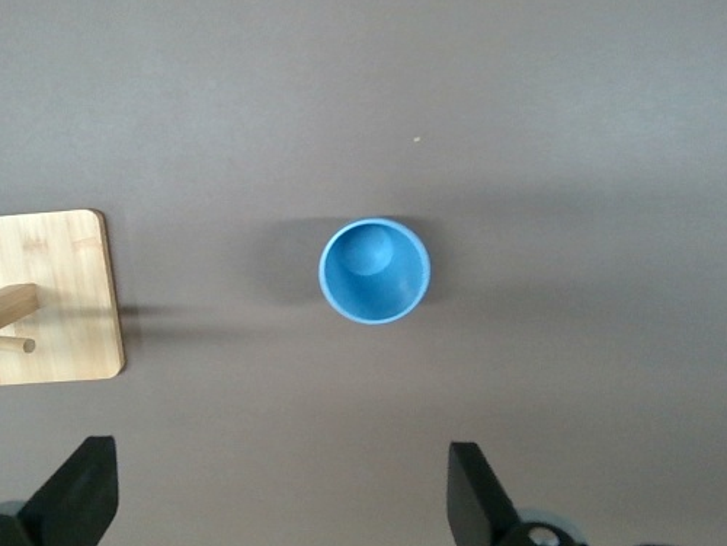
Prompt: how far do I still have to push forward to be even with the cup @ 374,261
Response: 35 cm

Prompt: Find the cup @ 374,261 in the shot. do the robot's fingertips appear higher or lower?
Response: lower

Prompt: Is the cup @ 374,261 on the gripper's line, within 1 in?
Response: no

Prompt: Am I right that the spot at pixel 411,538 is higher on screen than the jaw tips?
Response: no

